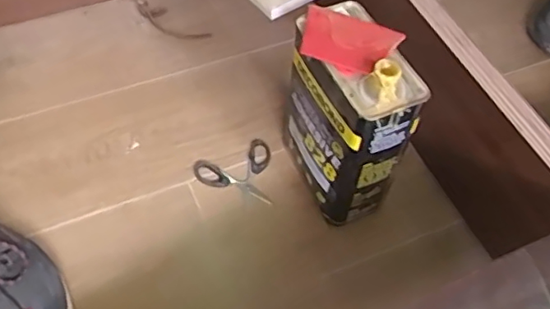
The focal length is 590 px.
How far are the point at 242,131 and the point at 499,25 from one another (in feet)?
1.93

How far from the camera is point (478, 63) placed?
0.71m

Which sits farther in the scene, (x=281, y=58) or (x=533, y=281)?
(x=281, y=58)

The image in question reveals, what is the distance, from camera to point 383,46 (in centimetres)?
65.3

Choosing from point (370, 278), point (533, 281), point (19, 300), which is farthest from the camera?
point (370, 278)

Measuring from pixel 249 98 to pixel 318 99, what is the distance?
0.888ft

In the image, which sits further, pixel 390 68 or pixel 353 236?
pixel 353 236

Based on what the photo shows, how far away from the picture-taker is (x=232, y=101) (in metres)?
0.93

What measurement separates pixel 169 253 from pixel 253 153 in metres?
0.19

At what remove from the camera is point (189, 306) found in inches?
29.80

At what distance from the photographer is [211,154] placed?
86.2 cm

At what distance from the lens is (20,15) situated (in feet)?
3.45

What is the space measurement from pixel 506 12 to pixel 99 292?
90.2cm

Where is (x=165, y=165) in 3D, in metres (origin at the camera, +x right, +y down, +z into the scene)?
(-0.158, 0.016, 0.848)

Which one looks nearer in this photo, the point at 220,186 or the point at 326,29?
the point at 326,29

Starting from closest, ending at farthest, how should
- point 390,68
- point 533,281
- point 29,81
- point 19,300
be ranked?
1. point 533,281
2. point 390,68
3. point 19,300
4. point 29,81

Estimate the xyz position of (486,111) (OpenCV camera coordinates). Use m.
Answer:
(0.255, -0.052, 0.709)

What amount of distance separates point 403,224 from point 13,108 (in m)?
0.62

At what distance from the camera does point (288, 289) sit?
0.76 meters

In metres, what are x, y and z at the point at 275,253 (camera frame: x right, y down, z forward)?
(0.000, 0.132, 0.785)

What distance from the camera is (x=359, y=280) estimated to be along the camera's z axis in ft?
2.46

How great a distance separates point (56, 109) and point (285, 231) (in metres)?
0.40

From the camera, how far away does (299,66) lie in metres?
0.71
